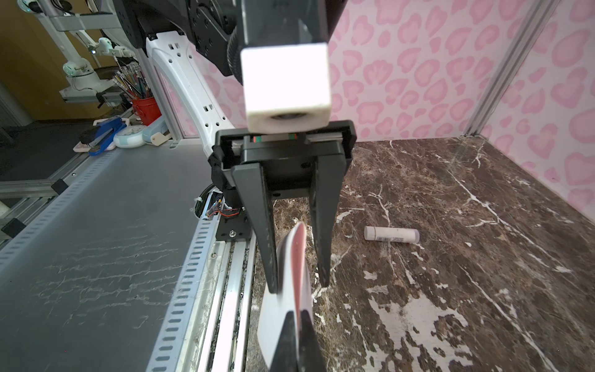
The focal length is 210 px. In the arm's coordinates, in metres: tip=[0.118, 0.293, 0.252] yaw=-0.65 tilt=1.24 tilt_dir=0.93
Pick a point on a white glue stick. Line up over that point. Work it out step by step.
White glue stick: pixel (383, 234)
Where the gripper would land: (293, 305)
Offset right in the picture ≈ 0.164 m
Offset up in the picture ≈ 0.185 m
Picture right, in the arm's axes = (cos(yaw), sin(yaw)) = (cos(-0.65), sin(-0.65)) = (0.796, -0.605)
Picture up, in the arm's axes = (-sin(yaw), cos(yaw)) = (0.605, 0.796)
Move = offset right · picture right + offset up · picture up = 0.164 · (0.796, -0.605) + 0.185 · (0.605, 0.796) = (0.242, 0.048) m
Goal = tip + move = (0.118, 0.293) + (0.242, 0.048) = (0.360, 0.341) m
Distance to move = √(0.242² + 0.048²) = 0.247 m
Already lined up (within 0.02 m)? 0.247 ≥ 0.02, so no
